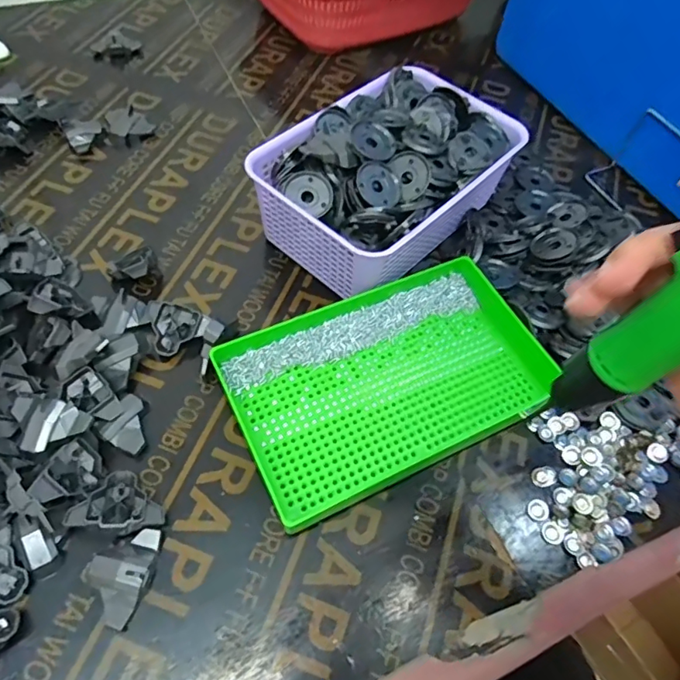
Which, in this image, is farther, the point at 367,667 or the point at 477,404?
the point at 477,404

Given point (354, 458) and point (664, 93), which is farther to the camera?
point (664, 93)

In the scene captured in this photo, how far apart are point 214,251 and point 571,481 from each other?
1.218 feet

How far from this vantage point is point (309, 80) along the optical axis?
690 millimetres

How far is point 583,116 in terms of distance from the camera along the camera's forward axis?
2.065 ft

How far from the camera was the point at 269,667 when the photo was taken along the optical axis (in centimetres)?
32.6

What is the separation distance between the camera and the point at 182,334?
1.460 ft

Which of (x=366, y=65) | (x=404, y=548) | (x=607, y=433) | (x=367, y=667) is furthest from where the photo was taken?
(x=366, y=65)

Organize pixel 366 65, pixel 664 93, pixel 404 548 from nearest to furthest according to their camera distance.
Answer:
pixel 404 548 < pixel 664 93 < pixel 366 65

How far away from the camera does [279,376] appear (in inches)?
16.61

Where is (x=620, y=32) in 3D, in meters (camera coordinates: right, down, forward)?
(0.285, -0.311, 0.530)

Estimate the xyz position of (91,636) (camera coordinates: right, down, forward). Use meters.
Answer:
(-0.155, 0.185, 0.326)

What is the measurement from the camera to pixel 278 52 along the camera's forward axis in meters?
0.699

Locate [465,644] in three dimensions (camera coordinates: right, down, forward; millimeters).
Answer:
(81, 198, 340)

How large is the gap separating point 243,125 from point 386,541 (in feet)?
1.585

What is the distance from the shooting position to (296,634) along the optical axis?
13.26 inches

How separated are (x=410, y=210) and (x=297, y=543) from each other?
27.5 cm

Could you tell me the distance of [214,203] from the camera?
1.755 ft

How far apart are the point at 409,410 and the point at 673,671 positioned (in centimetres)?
100.3

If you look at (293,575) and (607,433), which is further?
(607,433)

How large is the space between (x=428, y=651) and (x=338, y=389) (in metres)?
0.191

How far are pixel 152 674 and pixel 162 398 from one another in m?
0.189

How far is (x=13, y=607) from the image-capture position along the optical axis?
0.328 meters
